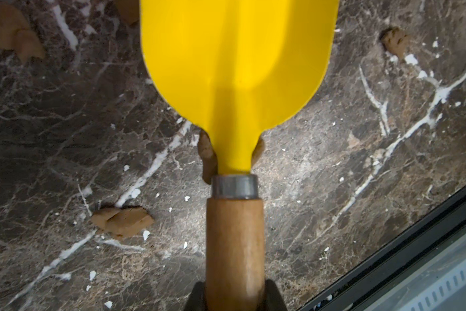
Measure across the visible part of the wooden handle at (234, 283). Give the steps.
Actual size ≈ 2.0 cm
Edges: (205, 283), (264, 283)
Size in pixels = 264 − 205 = 59 px
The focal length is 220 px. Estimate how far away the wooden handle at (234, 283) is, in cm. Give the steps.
Depth = focal length × actual size / size in pixels = 220 × 2.0 / 59 = 7.5 cm
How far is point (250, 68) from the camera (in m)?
0.090
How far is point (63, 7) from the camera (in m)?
0.147
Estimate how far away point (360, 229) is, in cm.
23.9
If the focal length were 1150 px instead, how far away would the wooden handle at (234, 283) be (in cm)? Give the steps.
Depth = focal length × actual size / size in pixels = 1150 × 2.0 / 59 = 39.0 cm
